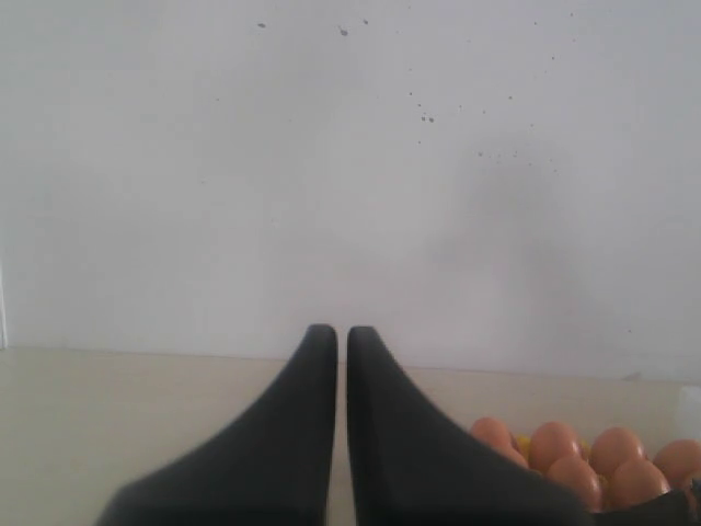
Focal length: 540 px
Input: From where this photo was taken, how far away is pixel 261,225 (mm)?
Output: 671 mm
Input: What's the range from the camera to pixel 67,227 (mm)?
Output: 694 mm
Input: Say the depth of pixel 652,184. (in mm)
Output: 634 mm
Input: Depth estimate for pixel 455,99, please. (in mm)
Output: 608 mm
Input: Between pixel 306,249 and pixel 590,24, which is at greater depth?
Output: pixel 306,249
Input: How far away from the viewer does pixel 33,83 sit (mm)?
Output: 642 mm
